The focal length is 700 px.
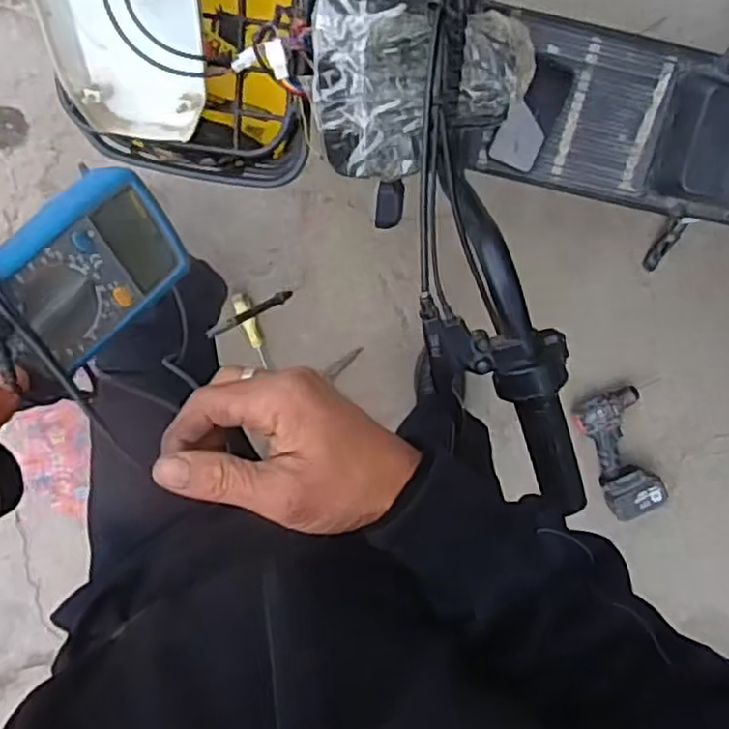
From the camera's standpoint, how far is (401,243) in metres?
1.366

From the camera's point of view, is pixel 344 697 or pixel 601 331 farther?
pixel 601 331

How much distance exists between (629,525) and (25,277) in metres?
1.331

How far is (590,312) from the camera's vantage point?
1.362m

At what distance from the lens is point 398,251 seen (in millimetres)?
1370

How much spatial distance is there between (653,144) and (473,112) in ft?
1.934

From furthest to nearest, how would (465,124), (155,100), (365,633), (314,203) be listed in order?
(314,203) → (155,100) → (465,124) → (365,633)

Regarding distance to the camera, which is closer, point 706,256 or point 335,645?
point 335,645

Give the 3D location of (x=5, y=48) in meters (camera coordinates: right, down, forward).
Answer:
(-0.646, -0.572, 1.333)

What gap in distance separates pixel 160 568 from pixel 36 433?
759mm

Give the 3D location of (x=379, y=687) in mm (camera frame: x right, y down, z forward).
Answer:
(7, 145, 315)

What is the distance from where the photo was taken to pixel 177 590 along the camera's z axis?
43.8 centimetres

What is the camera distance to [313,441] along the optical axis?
1.135 feet

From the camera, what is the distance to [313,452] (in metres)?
0.345

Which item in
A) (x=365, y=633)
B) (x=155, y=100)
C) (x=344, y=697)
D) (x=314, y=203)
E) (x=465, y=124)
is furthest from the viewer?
(x=314, y=203)

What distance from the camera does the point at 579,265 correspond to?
133.9 centimetres

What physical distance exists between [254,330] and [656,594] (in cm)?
97.7

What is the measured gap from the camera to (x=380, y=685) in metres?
0.316

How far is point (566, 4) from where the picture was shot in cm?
132.0

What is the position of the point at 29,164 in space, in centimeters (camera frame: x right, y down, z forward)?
(-61.9, -37.2, 136.7)

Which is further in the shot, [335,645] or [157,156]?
[157,156]

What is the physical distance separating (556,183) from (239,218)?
59.7cm

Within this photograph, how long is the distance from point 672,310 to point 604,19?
584mm
